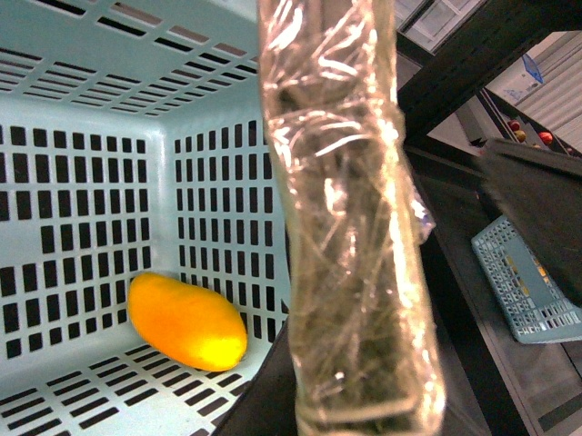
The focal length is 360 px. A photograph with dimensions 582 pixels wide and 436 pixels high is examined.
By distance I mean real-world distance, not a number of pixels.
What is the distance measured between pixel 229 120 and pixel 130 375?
203 millimetres

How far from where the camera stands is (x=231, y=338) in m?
0.265

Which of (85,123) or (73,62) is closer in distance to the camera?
(73,62)

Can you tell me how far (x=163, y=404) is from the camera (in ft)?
0.766

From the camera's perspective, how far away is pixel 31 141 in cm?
25.8

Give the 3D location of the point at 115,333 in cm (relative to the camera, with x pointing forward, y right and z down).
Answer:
(29.8, -14.5, 9.2)

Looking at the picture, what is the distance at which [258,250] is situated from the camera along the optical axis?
0.280 meters

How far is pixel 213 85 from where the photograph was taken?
0.241 metres

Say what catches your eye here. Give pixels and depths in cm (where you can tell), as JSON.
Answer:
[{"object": "basket", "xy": [82, 182], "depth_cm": 28.5}, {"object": "small blue crate", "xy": [527, 282]}, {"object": "mango", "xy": [186, 322], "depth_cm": 26.3}]

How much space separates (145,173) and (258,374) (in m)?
0.291

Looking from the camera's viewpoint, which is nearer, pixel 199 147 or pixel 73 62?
pixel 73 62

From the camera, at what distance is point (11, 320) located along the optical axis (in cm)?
25.6

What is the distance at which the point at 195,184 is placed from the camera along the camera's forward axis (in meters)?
0.309

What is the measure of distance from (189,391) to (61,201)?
0.172 metres

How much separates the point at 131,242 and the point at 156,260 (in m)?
0.028

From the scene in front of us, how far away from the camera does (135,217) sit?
318 mm

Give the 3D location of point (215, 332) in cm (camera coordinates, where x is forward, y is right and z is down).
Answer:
(26.2, -5.5, 8.0)
